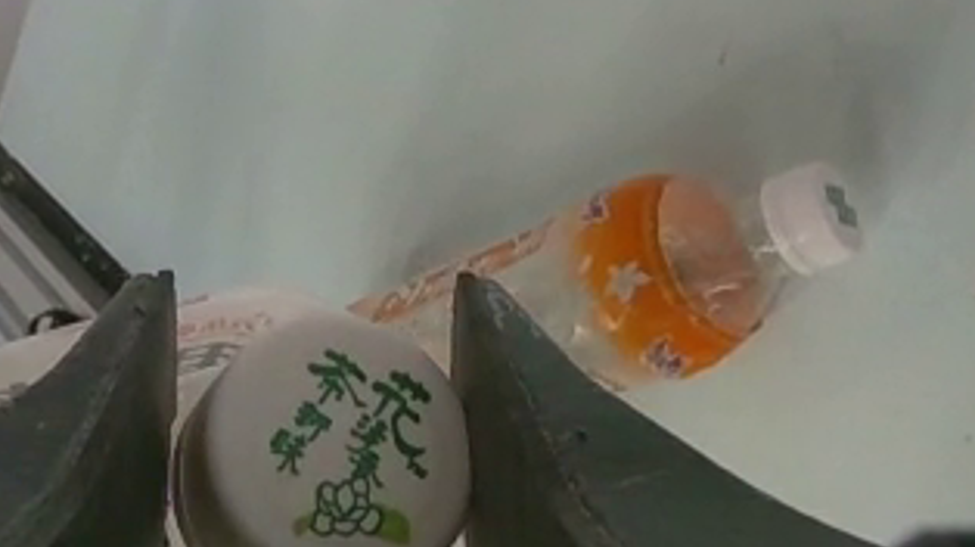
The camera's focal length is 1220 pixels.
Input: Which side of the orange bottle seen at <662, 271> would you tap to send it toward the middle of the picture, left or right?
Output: right
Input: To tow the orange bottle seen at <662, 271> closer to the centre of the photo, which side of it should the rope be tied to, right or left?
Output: left
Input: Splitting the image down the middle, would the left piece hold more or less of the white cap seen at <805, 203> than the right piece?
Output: less
